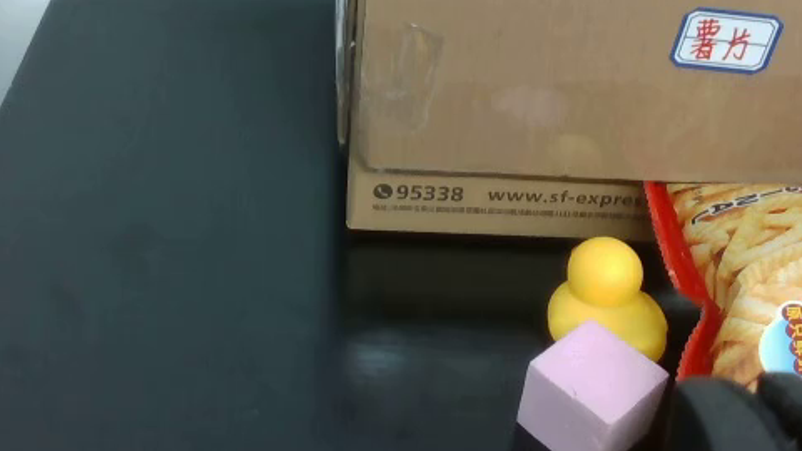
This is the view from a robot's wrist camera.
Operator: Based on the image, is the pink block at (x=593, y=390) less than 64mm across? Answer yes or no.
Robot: yes
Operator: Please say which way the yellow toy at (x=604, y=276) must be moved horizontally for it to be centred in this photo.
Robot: left
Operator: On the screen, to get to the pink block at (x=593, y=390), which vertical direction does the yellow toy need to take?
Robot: down
